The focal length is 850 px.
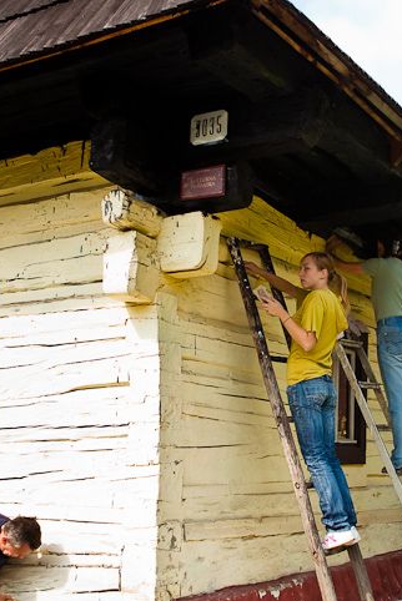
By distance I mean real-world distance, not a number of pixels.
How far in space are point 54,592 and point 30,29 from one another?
282 centimetres

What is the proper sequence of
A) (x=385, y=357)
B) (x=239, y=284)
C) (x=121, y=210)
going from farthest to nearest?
(x=385, y=357) > (x=239, y=284) > (x=121, y=210)

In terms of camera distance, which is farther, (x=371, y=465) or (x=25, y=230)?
(x=371, y=465)

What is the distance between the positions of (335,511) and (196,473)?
814mm

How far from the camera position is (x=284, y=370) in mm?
5707

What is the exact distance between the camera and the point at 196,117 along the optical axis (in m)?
4.46

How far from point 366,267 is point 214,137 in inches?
90.0

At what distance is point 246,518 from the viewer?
5.05 metres

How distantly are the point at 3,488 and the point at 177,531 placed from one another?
3.46 ft

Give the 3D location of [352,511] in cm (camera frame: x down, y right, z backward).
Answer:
(120, 86, -484)

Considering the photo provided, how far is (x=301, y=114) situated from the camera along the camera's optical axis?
13.6ft

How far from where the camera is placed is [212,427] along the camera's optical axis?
483cm

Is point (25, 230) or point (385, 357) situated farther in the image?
point (385, 357)

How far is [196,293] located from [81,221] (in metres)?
0.76

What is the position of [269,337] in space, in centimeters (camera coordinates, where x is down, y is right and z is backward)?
(24, 44, -553)

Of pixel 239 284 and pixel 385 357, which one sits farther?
pixel 385 357

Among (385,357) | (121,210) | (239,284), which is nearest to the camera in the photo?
(121,210)

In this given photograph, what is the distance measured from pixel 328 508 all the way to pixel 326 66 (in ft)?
7.85

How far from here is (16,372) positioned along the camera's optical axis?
4.85 meters

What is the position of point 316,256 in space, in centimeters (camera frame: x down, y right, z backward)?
(-26, 68, -502)

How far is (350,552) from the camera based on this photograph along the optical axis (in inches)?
194

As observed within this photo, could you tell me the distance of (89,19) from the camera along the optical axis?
381cm

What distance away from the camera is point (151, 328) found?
4439 millimetres
